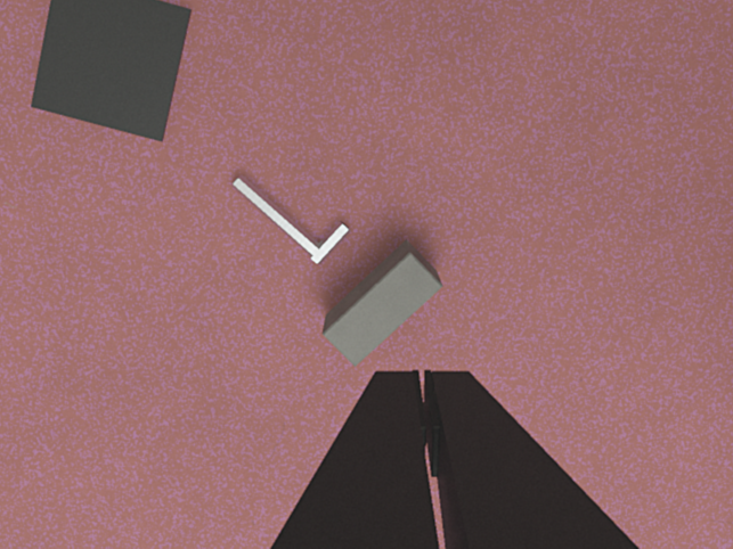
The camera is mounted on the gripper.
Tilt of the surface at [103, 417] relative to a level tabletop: 0 degrees
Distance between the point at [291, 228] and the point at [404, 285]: 67 mm
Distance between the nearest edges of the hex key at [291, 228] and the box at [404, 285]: 21 mm
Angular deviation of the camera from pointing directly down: 13 degrees
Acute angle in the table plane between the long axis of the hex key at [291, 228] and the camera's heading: 47 degrees
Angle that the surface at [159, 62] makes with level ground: 0 degrees
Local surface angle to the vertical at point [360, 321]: 90 degrees
